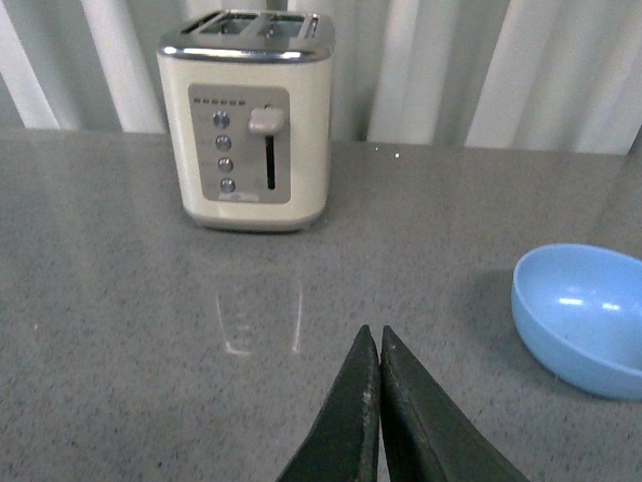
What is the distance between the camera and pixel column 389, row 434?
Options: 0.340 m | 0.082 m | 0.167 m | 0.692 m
0.082 m

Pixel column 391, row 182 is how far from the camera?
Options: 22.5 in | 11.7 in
22.5 in

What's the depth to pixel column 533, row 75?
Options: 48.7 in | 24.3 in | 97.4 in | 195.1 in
24.3 in

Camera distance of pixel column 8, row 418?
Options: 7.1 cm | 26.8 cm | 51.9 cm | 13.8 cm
26.8 cm

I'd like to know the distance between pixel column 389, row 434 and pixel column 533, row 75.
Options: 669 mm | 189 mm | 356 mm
669 mm

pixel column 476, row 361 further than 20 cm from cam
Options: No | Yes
Yes

